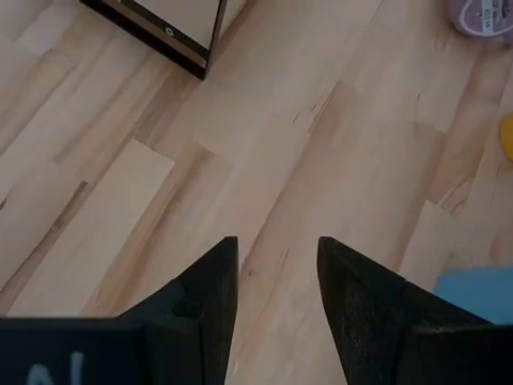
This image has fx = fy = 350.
Query: gripper has to go right for the pale blue-grey mug seen at (510, 306)?
a. No b. Yes
Result: b.
Query: how much do i slide the jaws over and up or down so they're lined up on the black-framed rack seen at (144, 20)
a. right by 97 mm, down by 93 mm b. left by 97 mm, down by 93 mm c. right by 97 mm, up by 93 mm d. left by 97 mm, up by 93 mm
Result: d.
Query: In the wrist cam view, is the pale blue-grey mug seen at (510, 306) up or down from where the gripper points, and by how much?
a. down by 107 mm b. up by 107 mm
Result: a.
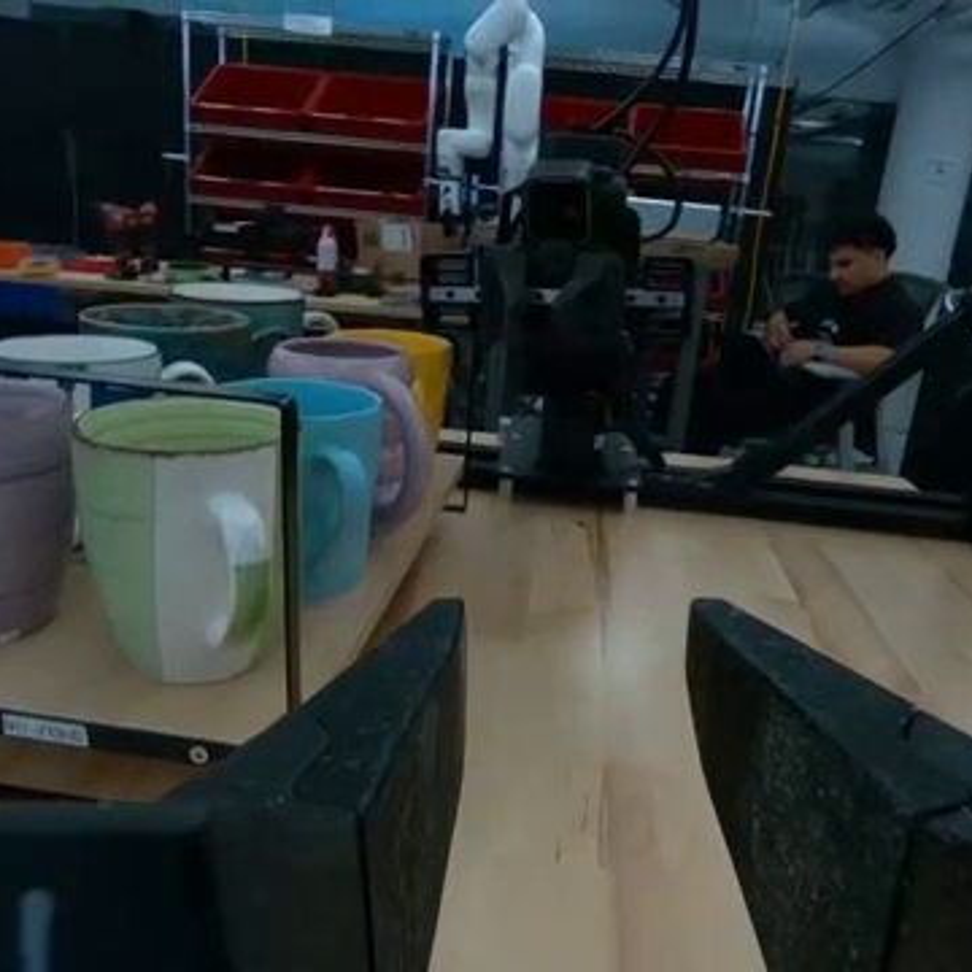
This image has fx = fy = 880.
Query: gripper has to go right for the blue mug seen at (325, 476)?
a. No b. Yes
Result: a.
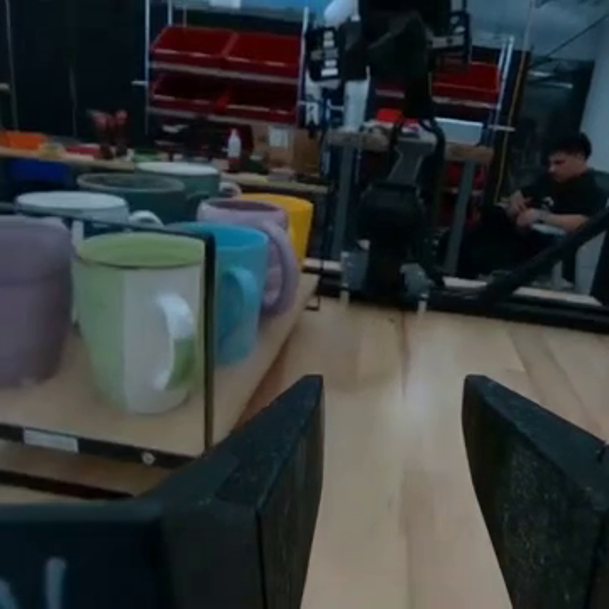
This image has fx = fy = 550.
Query: gripper has to go right for the blue mug seen at (242, 259)?
a. No b. Yes
Result: a.
